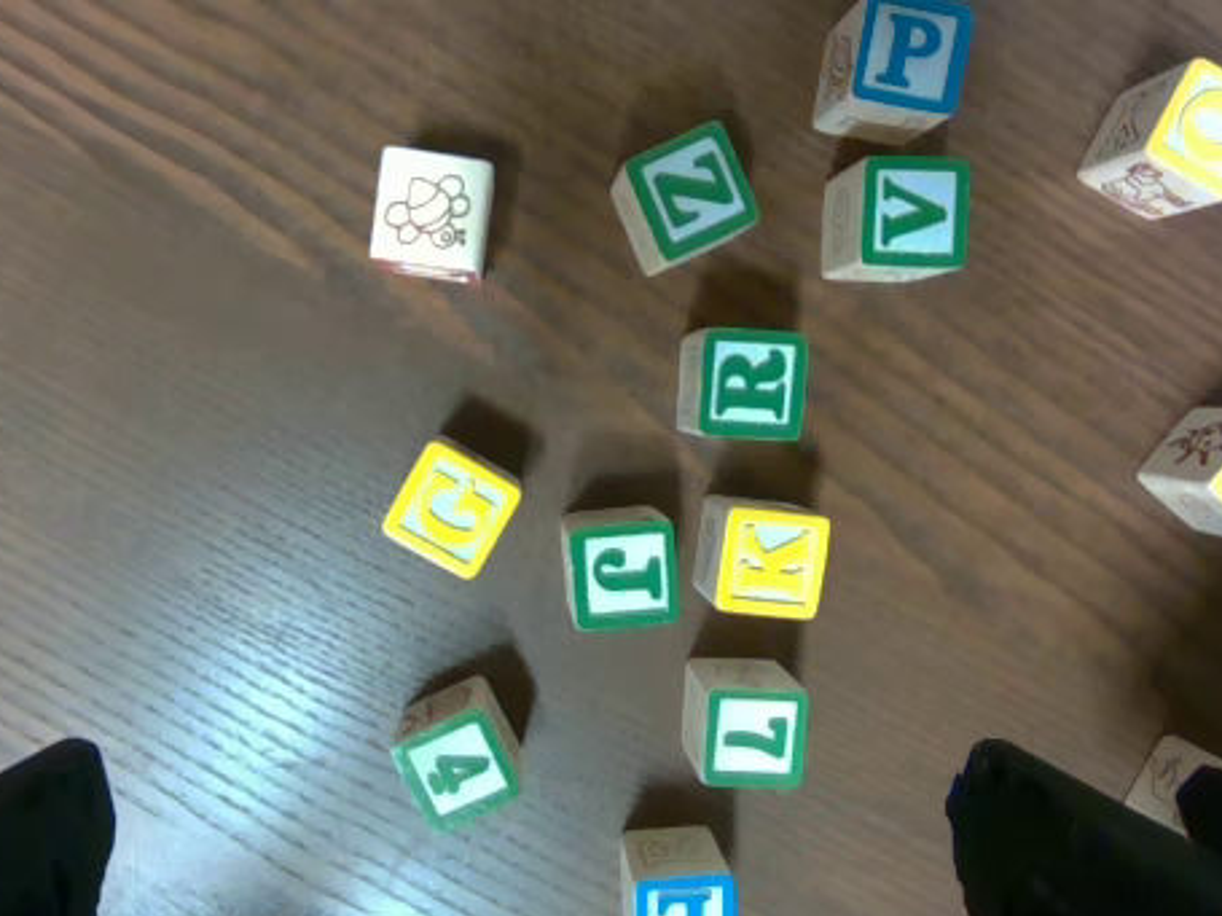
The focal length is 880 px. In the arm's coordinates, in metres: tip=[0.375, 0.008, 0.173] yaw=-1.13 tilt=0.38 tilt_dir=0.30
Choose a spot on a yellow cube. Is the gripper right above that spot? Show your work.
Yellow cube: pixel (455, 506)
Where the gripper would land: (489, 560)
Offset right in the image ≈ -0.010 m
Offset up in the image ≈ 0.015 m
Image right, in the arm's axes = (cos(yaw), sin(yaw)) = (cos(-1.13), sin(-1.13)) = (0.427, -0.904)
Image up, in the arm's axes = (-sin(yaw), cos(yaw)) = (0.904, 0.427)
Move = offset right * image right + offset up * image up = -0.010 * (0.427, -0.904) + 0.015 * (0.904, 0.427) = (0.009, 0.015) m
New position = tip + move = (0.375, 0.008) + (0.009, 0.015) = (0.384, 0.023) m
Distance to move = sqrt(0.009^2 + 0.015^2) = 0.017 m
Lined up (within 0.02 m)? 0.017 < 0.02, so yes
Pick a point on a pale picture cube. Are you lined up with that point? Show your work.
Pale picture cube: pixel (439, 186)
Where the gripper would land: (489, 560)
Offset right in the image ≈ -0.015 m
Offset up in the image ≈ 0.102 m
Image right, in the arm's axes = (cos(yaw), sin(yaw)) = (cos(-1.13), sin(-1.13)) = (0.427, -0.904)
Image up, in the arm's axes = (-sin(yaw), cos(yaw)) = (0.904, 0.427)
Move = offset right * image right + offset up * image up = -0.015 * (0.427, -0.904) + 0.102 * (0.904, 0.427) = (0.086, 0.057) m
New position = tip + move = (0.375, 0.008) + (0.086, 0.057) = (0.461, 0.065) m
Distance to move = sqrt(0.086^2 + 0.057^2) = 0.103 m
Lined up (within 0.02 m)? 0.103 >= 0.02, so no
